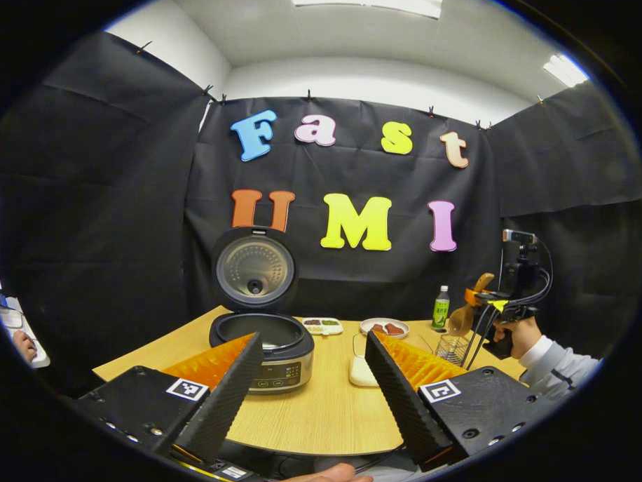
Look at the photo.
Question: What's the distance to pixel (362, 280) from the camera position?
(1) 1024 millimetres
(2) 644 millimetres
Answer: 1

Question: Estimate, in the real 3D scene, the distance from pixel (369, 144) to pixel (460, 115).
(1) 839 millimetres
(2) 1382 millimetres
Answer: 1

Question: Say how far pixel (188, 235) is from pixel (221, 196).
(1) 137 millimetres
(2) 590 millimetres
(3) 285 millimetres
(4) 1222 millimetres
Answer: 3

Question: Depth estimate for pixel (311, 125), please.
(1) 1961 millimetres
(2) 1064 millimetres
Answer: 2

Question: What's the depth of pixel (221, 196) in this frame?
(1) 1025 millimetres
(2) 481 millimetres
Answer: 1

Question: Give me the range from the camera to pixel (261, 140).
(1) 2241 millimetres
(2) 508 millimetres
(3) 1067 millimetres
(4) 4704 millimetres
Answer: 3

